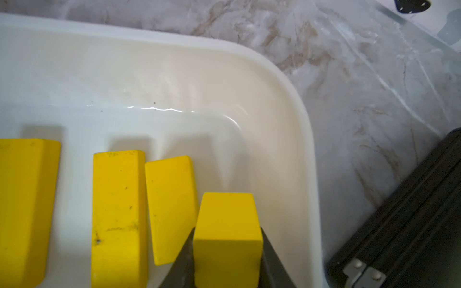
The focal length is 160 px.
Operator: Which way, and how far, should the hand shift sideways to be centered on the black case located at (x=404, y=249)? Report lengths in centimeters. Number only. Count right as positive.
Robot: 11.8
Operator: Which way, and how far, should the hand shift sideways to be centered on the yellow bar located at (x=172, y=192)? Report lengths in centimeters. Number only. Use signs: + is right.
Robot: -3.5
Operator: Which way, and how far, should the hand shift sideways to be centered on the yellow block located at (x=40, y=150)? Report lengths in centimeters. Number only. Positive means right.
Robot: -12.0
Operator: What is the projected distance from the fingertips to the black case located at (x=404, y=249) along the approach direction? Report lengths in centimeters. Number only.
Robot: 0.5
Operator: Gripper vs the yellow bar located at (x=172, y=192) in the camera picture: move up or move down to point straight at it?
Robot: up
